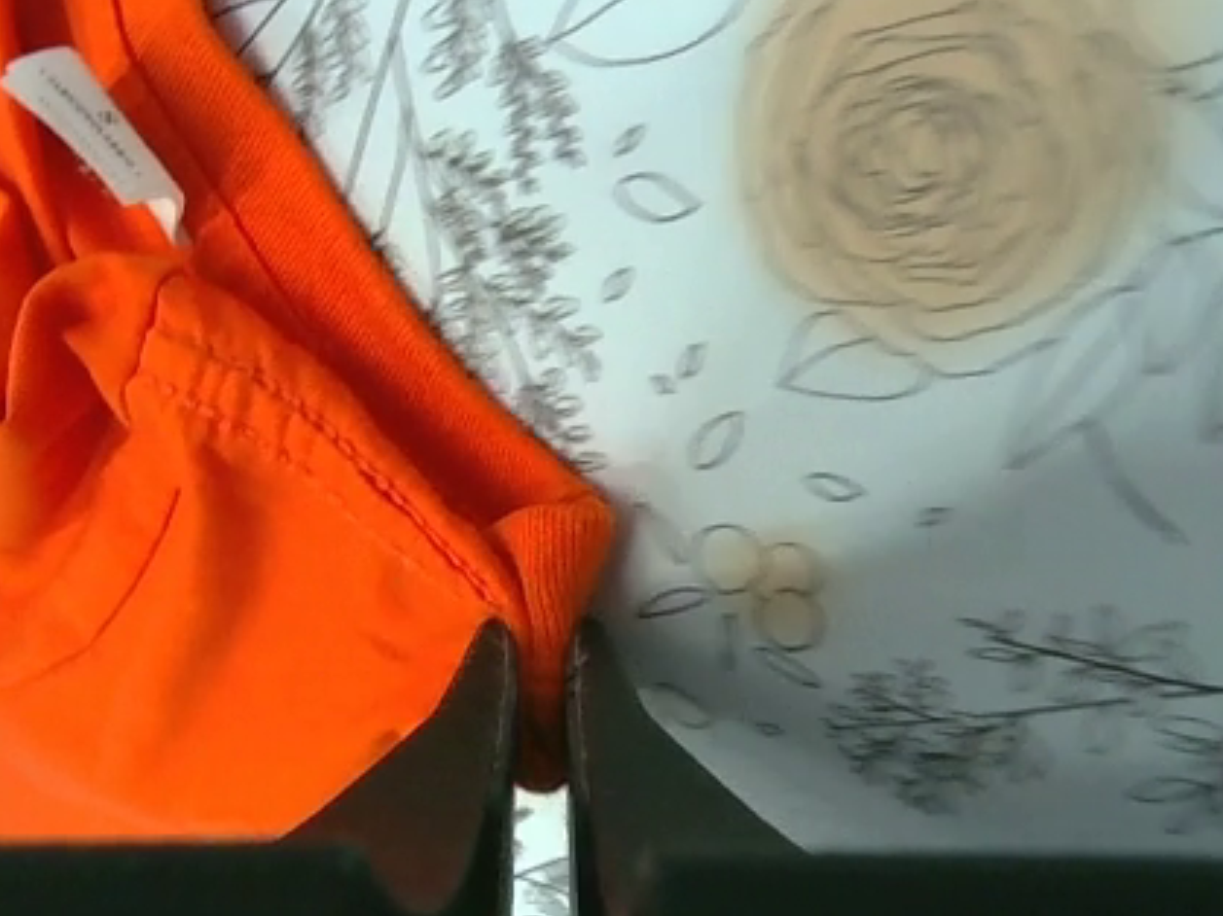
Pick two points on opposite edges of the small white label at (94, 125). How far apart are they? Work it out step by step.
Real size ≈ 3.0 cm
Opposite edges: (26, 57), (181, 212)
Size in the image = √((181 - 26)² + (212 - 57)²) = 219 px
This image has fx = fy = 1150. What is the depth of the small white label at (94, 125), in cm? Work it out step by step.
Depth = focal length · real size / size in the image = 1150 · 3.0 / 219 = 15.8 cm
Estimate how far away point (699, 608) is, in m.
0.139
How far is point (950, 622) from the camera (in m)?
0.118
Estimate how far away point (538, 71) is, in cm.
13.0
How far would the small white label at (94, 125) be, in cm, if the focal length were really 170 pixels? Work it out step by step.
Depth = focal length · real size / size in the image = 170 · 3.0 / 219 = 2.3 cm
